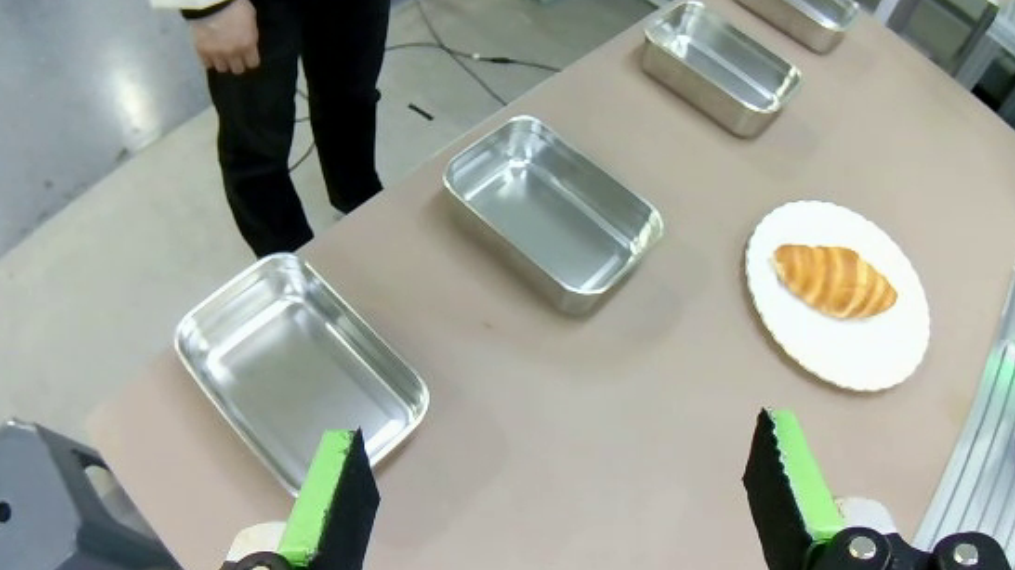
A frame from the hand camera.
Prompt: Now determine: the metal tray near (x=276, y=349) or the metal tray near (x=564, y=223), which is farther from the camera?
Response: the metal tray near (x=564, y=223)

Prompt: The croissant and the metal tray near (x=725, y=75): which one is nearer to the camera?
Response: the croissant

